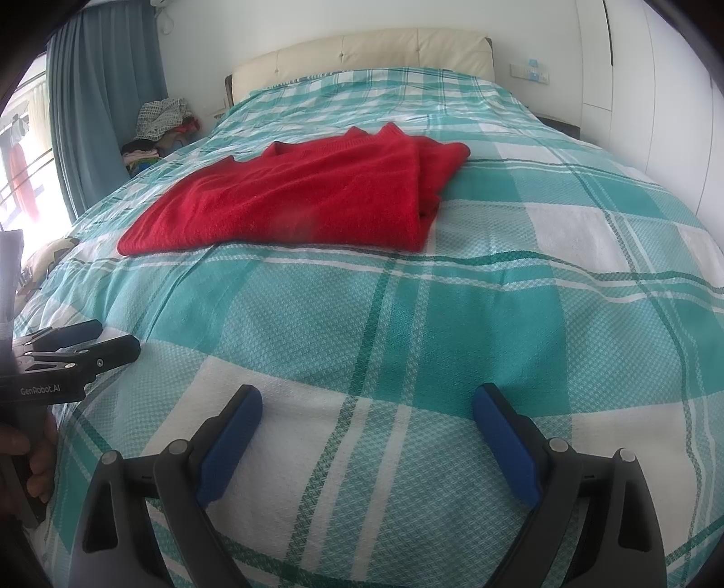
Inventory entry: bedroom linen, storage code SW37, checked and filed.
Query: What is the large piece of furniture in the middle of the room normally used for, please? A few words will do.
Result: Sleeping and resting
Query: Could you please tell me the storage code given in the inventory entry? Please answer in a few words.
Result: Storage code SW37
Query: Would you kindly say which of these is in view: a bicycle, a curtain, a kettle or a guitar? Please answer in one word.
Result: Curtain
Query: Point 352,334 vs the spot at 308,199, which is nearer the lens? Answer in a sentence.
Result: Point 352,334 is nearer the lens.
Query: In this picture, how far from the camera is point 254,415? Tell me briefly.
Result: Around 3.7 inches.
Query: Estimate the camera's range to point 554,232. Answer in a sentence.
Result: The camera is 6.2 inches from point 554,232.
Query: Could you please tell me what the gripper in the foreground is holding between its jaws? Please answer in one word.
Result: Nothing
